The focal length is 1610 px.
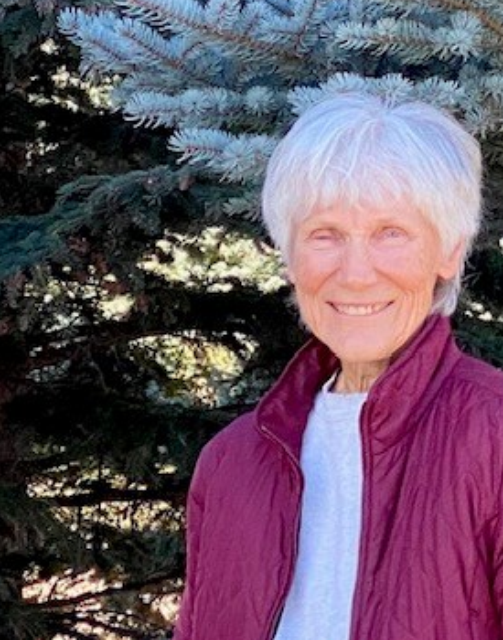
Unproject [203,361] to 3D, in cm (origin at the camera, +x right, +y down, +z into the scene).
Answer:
(-19, 16, 644)

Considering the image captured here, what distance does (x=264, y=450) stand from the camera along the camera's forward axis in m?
2.20

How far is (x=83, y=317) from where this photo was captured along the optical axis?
19.8 feet

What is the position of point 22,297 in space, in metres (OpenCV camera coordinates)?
(-0.69, -0.07, 4.88)

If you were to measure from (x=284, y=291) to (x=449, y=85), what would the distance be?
136 inches

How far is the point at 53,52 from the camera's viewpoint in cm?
560

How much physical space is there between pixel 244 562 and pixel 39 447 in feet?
13.6

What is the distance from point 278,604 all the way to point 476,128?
97 centimetres

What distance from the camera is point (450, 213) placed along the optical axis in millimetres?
2117

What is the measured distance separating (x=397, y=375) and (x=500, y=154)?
113 cm

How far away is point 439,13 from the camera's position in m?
2.61

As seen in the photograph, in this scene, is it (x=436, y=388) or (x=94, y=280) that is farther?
(x=94, y=280)

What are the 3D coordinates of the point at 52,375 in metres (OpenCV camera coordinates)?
(-0.78, 0.22, 6.28)

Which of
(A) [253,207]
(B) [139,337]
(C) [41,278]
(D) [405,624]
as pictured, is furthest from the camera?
(B) [139,337]

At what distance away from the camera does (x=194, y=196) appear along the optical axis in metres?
4.70

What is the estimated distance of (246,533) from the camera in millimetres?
2125

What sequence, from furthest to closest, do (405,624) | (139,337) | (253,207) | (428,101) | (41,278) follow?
(139,337), (41,278), (253,207), (428,101), (405,624)

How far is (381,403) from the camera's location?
2046mm

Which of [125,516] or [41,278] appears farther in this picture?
[125,516]

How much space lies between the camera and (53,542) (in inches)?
222

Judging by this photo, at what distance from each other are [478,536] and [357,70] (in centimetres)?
121

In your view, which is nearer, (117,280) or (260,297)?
(117,280)

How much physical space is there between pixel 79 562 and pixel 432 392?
3873 mm
